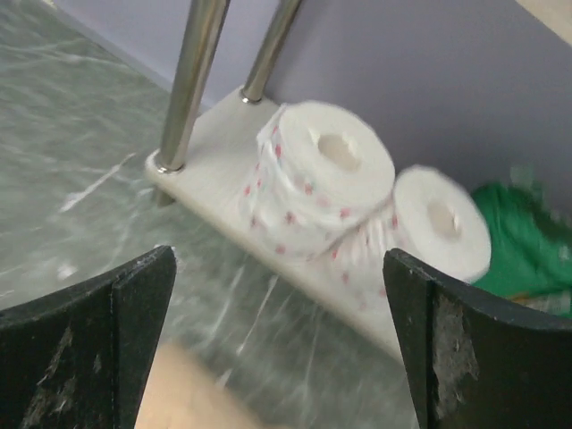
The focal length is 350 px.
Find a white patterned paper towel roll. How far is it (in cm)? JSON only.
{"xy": [324, 172], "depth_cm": 26.9}
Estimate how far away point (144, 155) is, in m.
0.42
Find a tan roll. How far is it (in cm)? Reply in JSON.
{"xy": [183, 398], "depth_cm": 22.7}
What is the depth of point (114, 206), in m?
0.37
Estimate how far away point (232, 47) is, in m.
0.43
